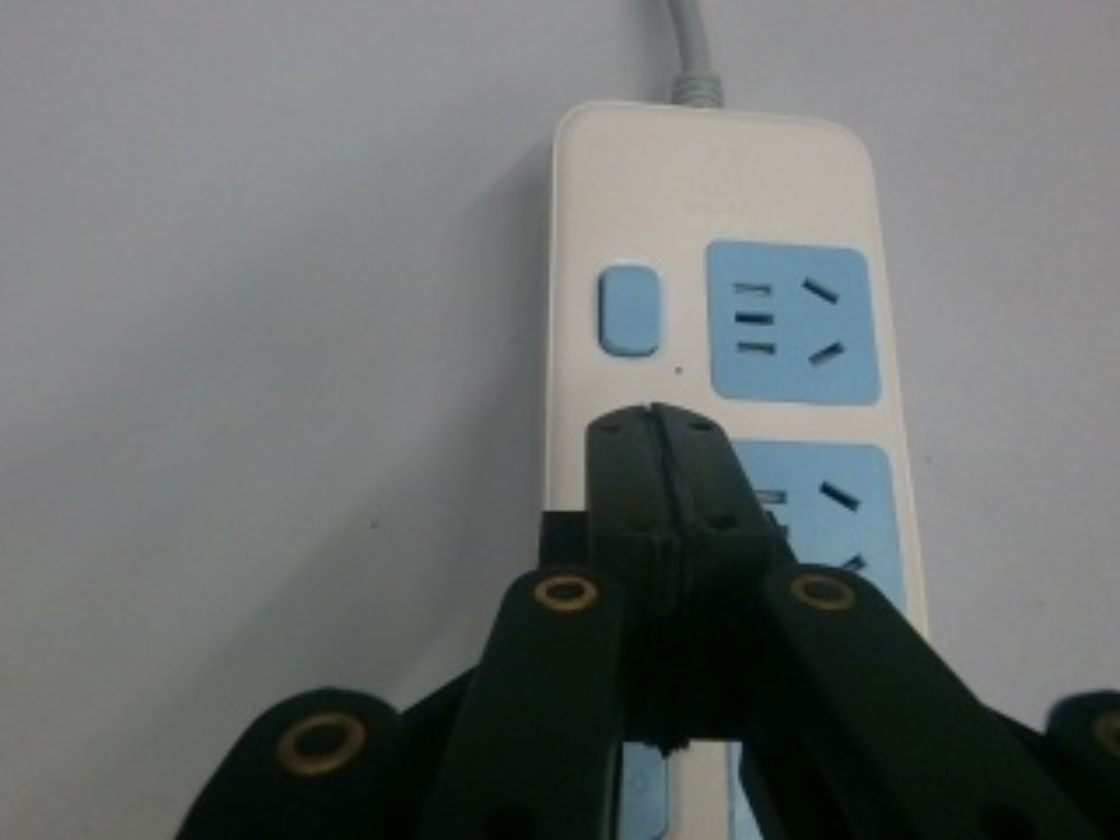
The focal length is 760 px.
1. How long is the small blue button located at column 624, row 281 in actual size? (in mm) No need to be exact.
18 millimetres
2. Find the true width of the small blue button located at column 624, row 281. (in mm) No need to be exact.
12 millimetres
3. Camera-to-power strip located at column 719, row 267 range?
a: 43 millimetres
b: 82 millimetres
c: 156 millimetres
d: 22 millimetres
c
